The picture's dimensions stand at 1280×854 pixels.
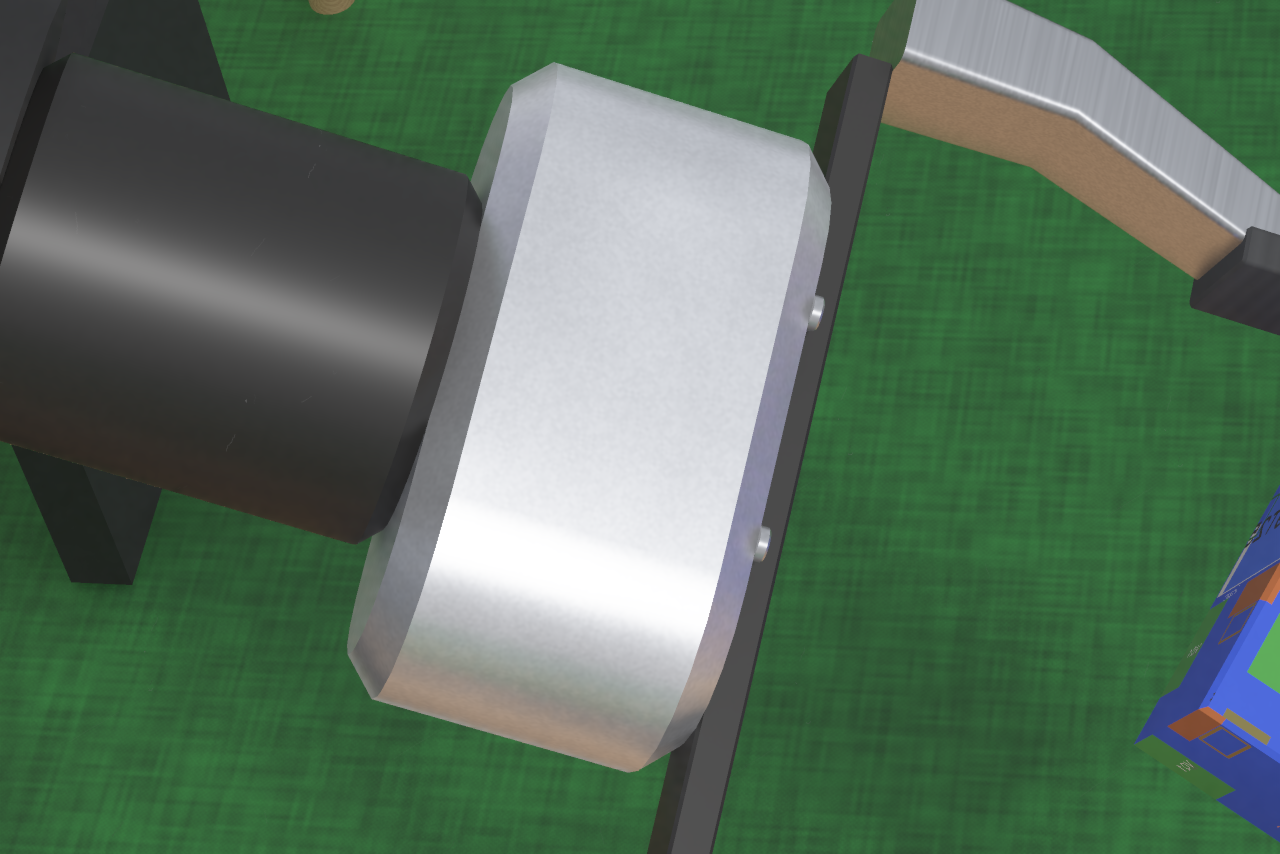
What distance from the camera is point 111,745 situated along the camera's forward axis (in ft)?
5.706

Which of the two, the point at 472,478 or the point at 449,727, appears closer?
the point at 472,478

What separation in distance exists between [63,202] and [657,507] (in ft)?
0.283

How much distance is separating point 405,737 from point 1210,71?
0.587 meters

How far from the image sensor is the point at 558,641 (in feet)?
1.509

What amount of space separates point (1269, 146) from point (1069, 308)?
0.153 meters

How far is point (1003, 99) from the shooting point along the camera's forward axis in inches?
20.00

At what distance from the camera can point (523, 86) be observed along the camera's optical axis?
0.487m

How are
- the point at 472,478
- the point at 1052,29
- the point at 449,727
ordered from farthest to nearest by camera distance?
the point at 449,727, the point at 1052,29, the point at 472,478

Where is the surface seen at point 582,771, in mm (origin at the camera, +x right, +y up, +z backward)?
(-27, -165, -1689)

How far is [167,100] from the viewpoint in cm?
46.8

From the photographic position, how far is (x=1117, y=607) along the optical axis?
5.598 feet

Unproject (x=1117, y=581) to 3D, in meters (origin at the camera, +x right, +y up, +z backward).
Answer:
(0.232, -0.075, -1.716)

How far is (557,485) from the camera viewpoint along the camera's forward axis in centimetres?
46.1

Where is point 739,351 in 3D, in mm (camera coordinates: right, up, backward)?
(13, 10, -472)

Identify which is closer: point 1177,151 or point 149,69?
point 1177,151

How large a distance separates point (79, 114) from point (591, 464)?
81mm

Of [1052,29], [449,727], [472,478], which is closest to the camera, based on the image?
[472,478]

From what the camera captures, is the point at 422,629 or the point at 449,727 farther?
the point at 449,727

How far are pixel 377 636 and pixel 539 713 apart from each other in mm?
24

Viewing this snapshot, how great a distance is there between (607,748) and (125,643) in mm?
1333

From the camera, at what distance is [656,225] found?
47.4 centimetres

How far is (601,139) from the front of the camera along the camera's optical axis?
477mm
